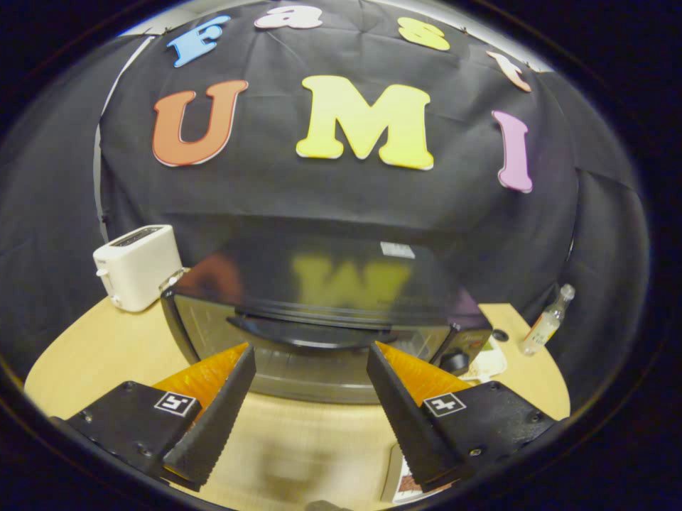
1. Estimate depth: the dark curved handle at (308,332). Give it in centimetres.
16.3 cm
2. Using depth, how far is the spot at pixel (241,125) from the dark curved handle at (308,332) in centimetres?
58.1 cm
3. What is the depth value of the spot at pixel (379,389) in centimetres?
10.9 cm
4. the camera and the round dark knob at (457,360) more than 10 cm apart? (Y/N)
Y
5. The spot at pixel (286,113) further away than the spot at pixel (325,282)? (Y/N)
Y
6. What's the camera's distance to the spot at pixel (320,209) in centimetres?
53.8 cm
